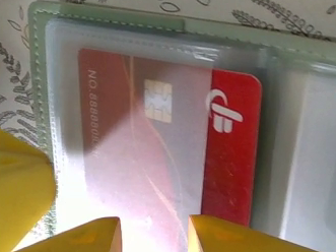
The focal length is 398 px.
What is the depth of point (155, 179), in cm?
11.3
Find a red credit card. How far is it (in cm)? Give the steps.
Position in the image: (234, 146)
Opposite edges: (206, 145), (256, 148)
Size in pixels = √((256 - 206)² + (148 - 145)²) = 50 px
Physical size ≈ 1.3 cm
Depth = focal length × physical size / size in pixels = 398 × 1.3 / 50 = 10.3 cm
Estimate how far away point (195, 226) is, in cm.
8.2
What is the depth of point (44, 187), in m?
0.12
